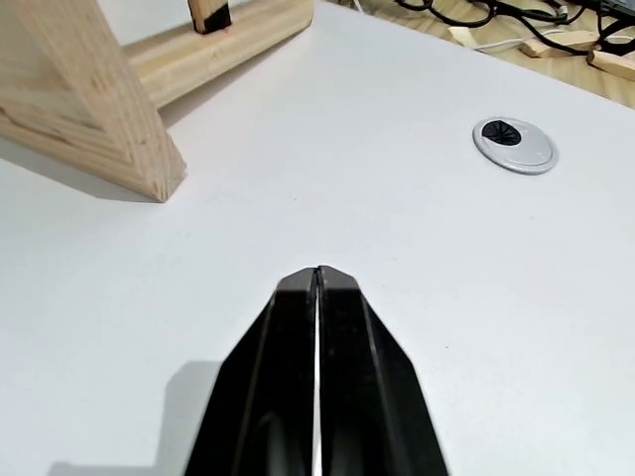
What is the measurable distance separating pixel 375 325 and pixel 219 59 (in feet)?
0.649

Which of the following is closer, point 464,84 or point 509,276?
point 509,276

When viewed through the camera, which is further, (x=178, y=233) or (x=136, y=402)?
(x=178, y=233)

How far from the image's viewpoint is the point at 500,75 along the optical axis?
0.861 feet

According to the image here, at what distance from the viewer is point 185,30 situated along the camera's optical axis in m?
0.178

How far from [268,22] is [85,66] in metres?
0.162

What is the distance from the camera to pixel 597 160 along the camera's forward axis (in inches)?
8.58

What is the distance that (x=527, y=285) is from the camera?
0.514ft

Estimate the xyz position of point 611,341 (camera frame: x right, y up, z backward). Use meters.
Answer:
(0.144, -0.042, -0.146)

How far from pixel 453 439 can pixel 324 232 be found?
0.106 m

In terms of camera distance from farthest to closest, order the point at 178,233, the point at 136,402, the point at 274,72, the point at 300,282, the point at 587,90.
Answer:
the point at 587,90 > the point at 274,72 > the point at 178,233 > the point at 136,402 > the point at 300,282

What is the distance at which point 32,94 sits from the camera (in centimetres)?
11.4

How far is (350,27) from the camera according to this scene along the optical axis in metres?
0.276

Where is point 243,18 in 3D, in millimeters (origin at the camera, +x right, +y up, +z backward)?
(-50, 159, -202)

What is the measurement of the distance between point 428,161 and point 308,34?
0.545 ft

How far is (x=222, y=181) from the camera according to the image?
0.555ft

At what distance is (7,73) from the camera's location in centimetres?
11.0

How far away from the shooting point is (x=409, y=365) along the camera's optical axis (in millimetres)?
65

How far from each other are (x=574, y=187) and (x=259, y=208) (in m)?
0.206

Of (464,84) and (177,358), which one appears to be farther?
(464,84)

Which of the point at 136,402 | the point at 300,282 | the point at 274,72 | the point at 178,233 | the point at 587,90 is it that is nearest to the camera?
the point at 300,282

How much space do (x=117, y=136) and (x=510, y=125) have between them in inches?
9.80

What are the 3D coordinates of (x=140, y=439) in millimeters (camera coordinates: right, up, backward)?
(-62, -65, -105)
